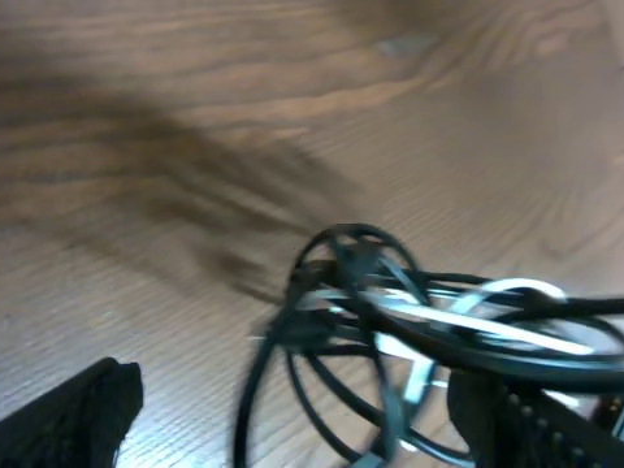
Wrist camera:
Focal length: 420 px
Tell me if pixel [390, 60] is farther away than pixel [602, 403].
no
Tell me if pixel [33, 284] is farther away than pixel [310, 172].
no
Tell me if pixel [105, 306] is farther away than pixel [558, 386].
yes
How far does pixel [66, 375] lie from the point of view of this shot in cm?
roughly 19 centimeters
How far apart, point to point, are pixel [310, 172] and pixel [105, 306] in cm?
roughly 15 centimeters
